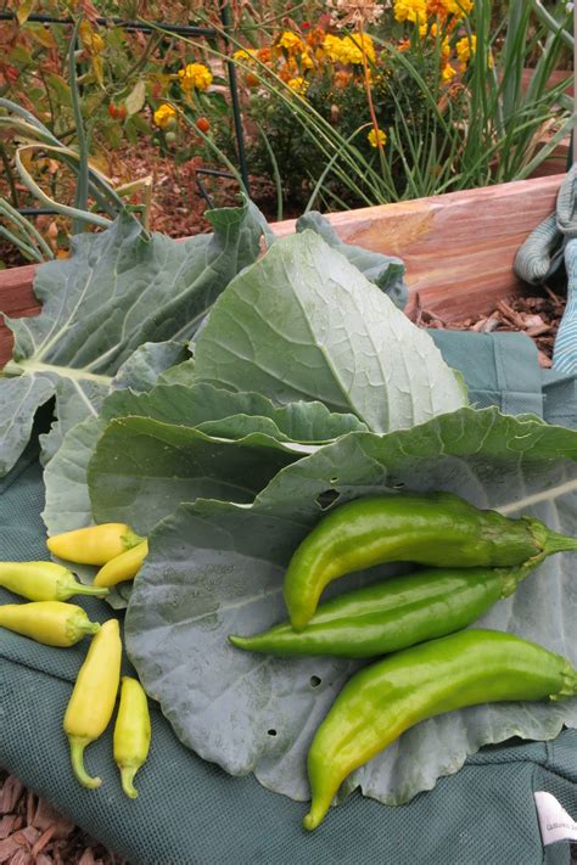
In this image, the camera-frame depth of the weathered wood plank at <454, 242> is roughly 108 centimeters.
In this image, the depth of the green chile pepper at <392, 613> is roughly 64 centimeters.
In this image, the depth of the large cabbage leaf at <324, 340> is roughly 66 centimeters.
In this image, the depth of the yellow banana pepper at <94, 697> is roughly 62 centimeters.
